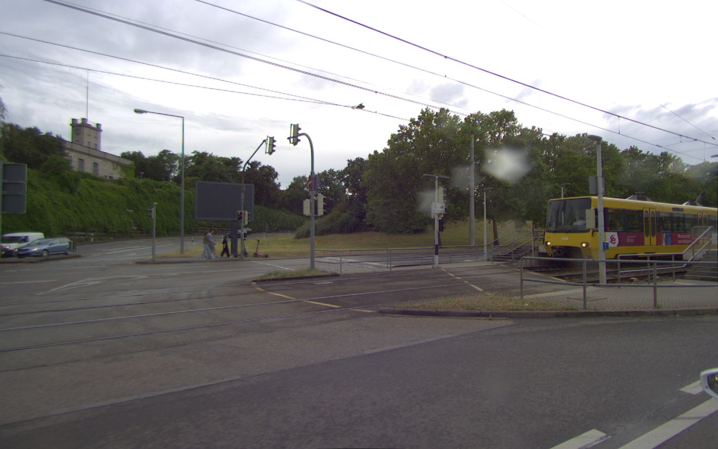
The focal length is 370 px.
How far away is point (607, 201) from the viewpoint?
18952 millimetres

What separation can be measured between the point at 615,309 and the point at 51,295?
489 inches

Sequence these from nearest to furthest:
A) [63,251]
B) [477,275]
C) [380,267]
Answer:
[477,275] → [380,267] → [63,251]

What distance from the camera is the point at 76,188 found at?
162ft

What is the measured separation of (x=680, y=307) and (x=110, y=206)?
216 feet

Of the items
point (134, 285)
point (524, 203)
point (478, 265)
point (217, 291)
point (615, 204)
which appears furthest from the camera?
point (524, 203)

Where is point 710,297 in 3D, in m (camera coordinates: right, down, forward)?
(7.45, 1.44, 7.86)

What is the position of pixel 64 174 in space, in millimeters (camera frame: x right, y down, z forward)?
(-38190, -6528, 47356)

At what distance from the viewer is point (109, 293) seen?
9.35 m

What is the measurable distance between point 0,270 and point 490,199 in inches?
2019

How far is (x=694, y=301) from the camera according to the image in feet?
23.6

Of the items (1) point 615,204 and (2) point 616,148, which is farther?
(2) point 616,148

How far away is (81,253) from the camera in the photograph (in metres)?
28.6

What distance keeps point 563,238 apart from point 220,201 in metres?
22.8

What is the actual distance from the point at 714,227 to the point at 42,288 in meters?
37.1

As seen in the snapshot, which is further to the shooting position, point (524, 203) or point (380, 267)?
point (524, 203)

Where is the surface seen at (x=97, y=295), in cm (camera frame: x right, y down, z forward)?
(-650, 160, 904)

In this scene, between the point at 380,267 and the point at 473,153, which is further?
the point at 473,153

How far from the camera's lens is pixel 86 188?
51436 millimetres

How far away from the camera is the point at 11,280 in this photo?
38.5ft

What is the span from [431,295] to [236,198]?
74.5 feet

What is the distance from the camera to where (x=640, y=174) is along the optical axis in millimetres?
59414

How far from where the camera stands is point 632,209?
66.0 ft
